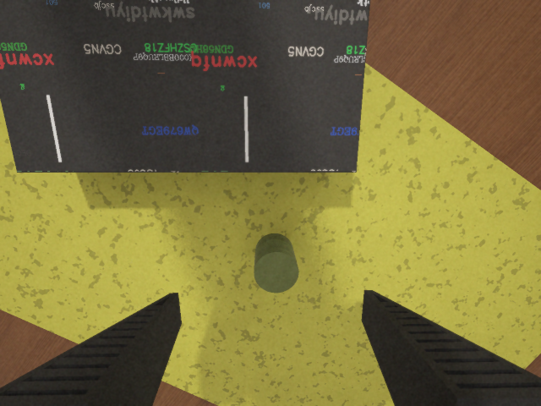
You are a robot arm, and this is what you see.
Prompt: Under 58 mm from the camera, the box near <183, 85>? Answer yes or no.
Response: no

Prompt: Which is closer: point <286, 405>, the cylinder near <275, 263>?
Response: cylinder near <275, 263>

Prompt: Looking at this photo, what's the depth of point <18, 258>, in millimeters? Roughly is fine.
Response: 172

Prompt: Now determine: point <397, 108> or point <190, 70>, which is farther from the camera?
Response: point <397, 108>

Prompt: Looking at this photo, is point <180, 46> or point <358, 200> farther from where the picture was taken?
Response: point <358, 200>

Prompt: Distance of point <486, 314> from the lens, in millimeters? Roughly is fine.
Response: 192

